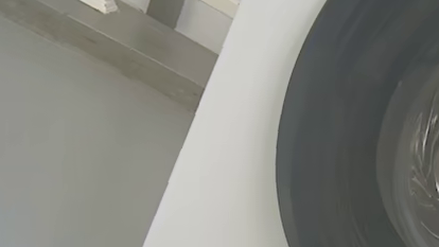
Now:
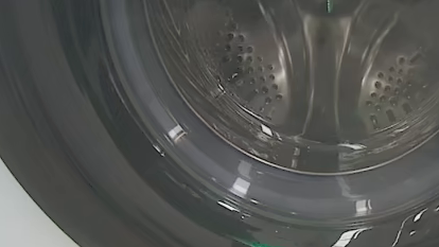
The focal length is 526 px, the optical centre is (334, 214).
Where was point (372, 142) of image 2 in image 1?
out of view
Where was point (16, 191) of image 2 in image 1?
[254, 229]
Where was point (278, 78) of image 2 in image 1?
out of view
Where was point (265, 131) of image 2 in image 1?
out of view
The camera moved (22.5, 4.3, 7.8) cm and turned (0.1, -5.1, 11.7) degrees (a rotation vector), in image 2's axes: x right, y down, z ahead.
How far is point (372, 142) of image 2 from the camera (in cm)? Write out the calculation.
In image 1: out of view, so can't triangulate
Depth by eye: about 44.1 cm
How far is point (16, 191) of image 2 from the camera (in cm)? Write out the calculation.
In image 1: (254, 229)
Lens distortion: small
With the camera's turn undone = (254, 229) rotated by (-0.1, 5.1, -11.7) degrees = (306, 241)
Parallax in x = 306 - 16 = 290 px
Pixels from centre = 306 - 334 = -28 px
Depth = (focal length * move right - pixels from centre * move ahead) / parallax = (526 * 22.5 - (-28) * 7.8) / 290 = (11835 - (-218.4)) / 290 = 12053.4 / 290 = 41.6 cm
